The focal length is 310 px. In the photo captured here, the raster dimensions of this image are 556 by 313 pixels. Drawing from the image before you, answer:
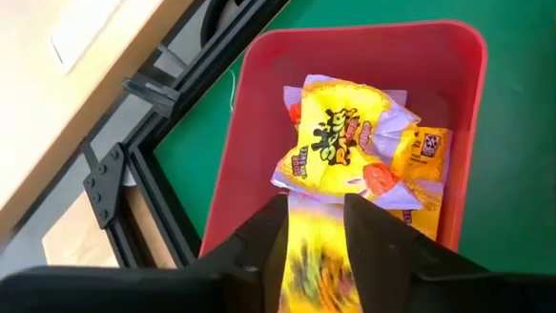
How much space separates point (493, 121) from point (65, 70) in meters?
0.44

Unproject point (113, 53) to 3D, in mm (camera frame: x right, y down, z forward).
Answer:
(-179, -111, 332)

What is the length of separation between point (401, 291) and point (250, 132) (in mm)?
144

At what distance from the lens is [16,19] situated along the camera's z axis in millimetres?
461

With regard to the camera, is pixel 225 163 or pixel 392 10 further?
pixel 392 10

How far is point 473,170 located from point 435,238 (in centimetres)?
6.0

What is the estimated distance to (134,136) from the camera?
0.30 m

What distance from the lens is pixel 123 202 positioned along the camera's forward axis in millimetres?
298

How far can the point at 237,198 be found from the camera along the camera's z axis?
0.628ft

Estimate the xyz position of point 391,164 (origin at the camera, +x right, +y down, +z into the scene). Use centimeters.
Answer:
(6.0, 0.4, 16.3)

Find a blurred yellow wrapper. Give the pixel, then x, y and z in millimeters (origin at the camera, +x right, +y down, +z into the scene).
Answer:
(318, 267), at (22, 61, 170)

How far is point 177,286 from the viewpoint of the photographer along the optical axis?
1.37 inches

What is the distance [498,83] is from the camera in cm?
18.7

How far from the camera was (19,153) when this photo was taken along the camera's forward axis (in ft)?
1.25

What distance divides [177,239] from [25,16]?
44.4 cm

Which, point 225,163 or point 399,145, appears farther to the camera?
point 225,163

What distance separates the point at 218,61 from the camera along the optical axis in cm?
28.0

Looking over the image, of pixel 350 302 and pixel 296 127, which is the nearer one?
pixel 350 302
